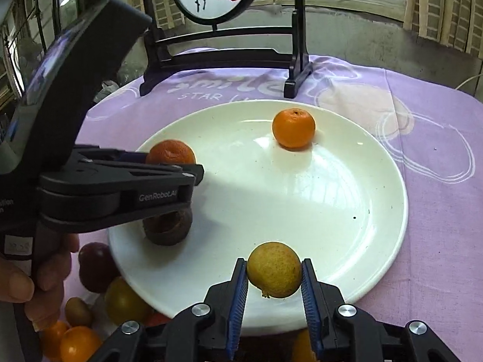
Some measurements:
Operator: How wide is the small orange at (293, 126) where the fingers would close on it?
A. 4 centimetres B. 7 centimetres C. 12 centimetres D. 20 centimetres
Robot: A
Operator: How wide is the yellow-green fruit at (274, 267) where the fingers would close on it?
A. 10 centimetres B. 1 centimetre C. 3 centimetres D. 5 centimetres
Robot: C
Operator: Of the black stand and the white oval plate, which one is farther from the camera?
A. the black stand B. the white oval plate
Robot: A
